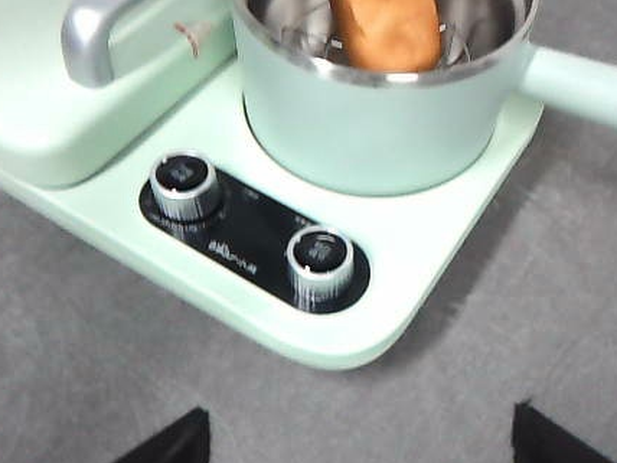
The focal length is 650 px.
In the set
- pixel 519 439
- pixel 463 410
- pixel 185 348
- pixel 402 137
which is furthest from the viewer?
pixel 185 348

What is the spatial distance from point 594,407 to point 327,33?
26.2 centimetres

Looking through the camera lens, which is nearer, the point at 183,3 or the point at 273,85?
the point at 273,85

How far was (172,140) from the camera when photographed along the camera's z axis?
1.252ft

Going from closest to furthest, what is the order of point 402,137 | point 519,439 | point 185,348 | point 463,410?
1. point 519,439
2. point 402,137
3. point 463,410
4. point 185,348

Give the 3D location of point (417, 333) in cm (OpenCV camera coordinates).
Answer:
(6.3, 6.0, 37.2)

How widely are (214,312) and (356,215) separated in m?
0.09

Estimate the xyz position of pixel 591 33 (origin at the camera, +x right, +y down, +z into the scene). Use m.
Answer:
(0.231, -0.161, 0.527)

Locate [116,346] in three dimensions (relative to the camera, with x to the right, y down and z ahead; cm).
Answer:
(-10.6, 6.4, 36.8)

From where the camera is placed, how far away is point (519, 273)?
39.6 centimetres

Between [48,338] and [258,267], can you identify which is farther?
[48,338]

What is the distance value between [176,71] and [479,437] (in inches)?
10.43

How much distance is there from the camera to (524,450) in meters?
0.11

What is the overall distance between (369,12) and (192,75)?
4.66 inches

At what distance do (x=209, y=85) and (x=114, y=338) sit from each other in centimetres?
16.0

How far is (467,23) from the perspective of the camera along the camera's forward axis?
378 mm

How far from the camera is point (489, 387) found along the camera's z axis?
35.3cm

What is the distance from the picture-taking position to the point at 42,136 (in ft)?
1.12

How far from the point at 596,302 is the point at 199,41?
282mm

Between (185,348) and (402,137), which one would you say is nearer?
(402,137)

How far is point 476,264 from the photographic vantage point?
400 millimetres

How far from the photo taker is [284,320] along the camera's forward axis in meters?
0.32

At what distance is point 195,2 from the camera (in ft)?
1.29
